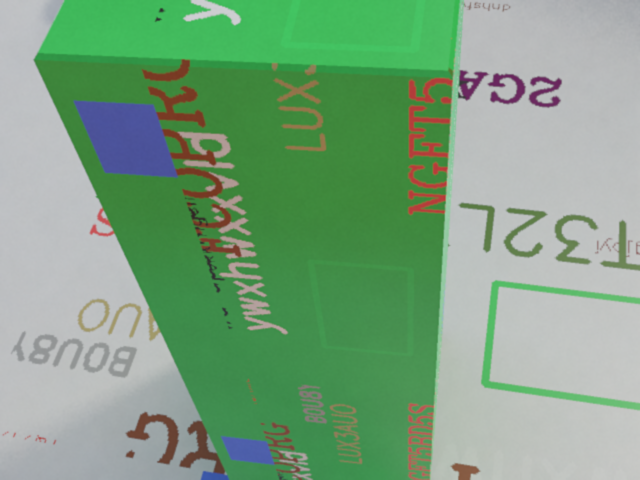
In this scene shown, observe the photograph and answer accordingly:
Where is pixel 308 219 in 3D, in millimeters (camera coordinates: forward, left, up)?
(161, 2, 4)

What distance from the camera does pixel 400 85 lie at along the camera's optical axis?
5.10 inches

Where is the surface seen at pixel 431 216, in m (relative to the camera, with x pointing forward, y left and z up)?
(0.155, -0.020, 0.004)

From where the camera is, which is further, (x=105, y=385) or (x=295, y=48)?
(x=105, y=385)

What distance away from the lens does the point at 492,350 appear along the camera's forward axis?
321 millimetres

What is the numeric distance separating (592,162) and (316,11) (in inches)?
10.35

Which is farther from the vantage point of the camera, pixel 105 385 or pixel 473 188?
pixel 473 188

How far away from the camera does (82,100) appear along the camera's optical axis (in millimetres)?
144

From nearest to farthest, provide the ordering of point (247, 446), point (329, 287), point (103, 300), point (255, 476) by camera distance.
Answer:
point (329, 287) → point (247, 446) → point (255, 476) → point (103, 300)

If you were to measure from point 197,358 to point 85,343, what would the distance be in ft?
0.448

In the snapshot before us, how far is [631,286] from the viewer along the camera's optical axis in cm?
33.2

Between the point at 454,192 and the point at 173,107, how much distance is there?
24.1 centimetres

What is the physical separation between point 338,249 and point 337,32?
48 mm

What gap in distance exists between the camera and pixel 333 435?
9.60 inches

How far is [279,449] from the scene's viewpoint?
25.9 cm

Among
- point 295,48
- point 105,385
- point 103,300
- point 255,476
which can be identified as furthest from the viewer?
point 103,300

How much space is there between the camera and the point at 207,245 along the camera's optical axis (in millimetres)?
174

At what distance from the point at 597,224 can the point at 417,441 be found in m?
0.157

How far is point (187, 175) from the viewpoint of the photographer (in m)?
0.156

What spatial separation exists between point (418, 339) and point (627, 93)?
0.253m

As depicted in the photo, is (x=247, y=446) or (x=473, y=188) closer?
(x=247, y=446)

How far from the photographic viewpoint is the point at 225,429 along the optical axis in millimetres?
253

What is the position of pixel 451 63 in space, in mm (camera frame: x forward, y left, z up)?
(128, -20, 27)
